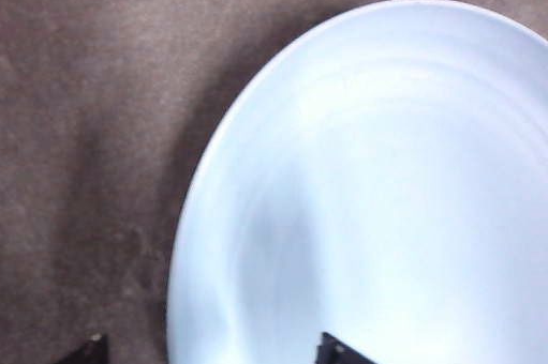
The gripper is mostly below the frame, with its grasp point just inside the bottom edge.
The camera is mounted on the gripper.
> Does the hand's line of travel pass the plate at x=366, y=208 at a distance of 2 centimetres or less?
No.
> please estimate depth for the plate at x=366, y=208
17.0 centimetres.
